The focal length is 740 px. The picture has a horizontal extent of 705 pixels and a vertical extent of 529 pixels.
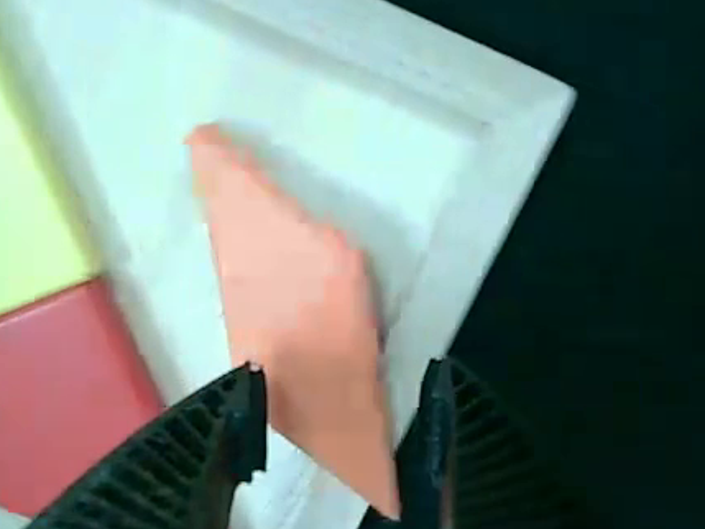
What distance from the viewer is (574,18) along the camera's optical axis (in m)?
0.132

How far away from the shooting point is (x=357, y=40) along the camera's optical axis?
0.130 metres

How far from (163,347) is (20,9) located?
0.064 meters

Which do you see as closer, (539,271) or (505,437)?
(505,437)

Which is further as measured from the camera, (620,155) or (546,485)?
(620,155)

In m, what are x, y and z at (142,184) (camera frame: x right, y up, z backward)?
(-0.038, 0.014, -0.134)

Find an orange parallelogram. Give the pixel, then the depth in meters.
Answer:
(291, 294), 0.138 meters

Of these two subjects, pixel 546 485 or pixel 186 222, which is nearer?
pixel 546 485

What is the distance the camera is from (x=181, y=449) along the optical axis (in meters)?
0.105

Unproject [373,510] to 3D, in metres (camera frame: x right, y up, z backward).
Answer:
(0.004, -0.051, -0.153)

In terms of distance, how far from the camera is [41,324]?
13.7 centimetres

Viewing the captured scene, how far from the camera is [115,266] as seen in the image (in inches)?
5.44

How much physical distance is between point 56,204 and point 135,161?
1.6 cm

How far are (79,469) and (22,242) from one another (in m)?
0.046

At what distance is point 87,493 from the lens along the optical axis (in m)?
0.095

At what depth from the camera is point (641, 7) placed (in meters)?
0.132

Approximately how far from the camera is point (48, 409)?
14.0 centimetres

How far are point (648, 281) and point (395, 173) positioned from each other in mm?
52
